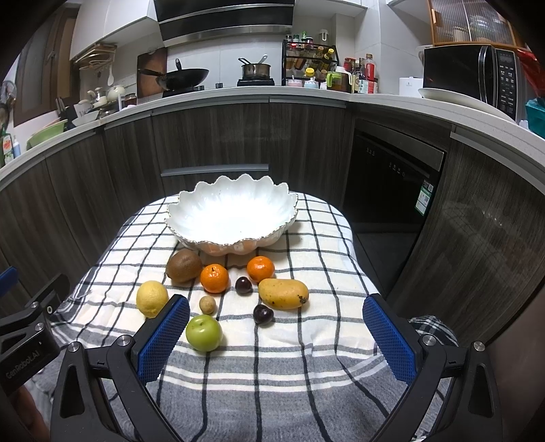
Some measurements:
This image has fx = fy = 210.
the depth move for the black appliance at (394, 171) to reach the yellow mango at (281, 293), relative to the camera, is closer
direction to move the brown kiwi at (184, 266) to reach the black appliance at (394, 171), left or right: right
Camera depth of the white scalloped bowl at (245, 214) relative to the brown kiwi at (184, 266): farther.
the depth move for the white scalloped bowl at (245, 214) to reach the green apple at (203, 330), relative to the camera, is closer
The black appliance at (394, 171) lies, in relation to the white scalloped bowl at (245, 214), on the right side of it in the image.
In this photo, the way the green apple at (203, 330) must go, left or right, to reach the black appliance at (394, 171) is right.
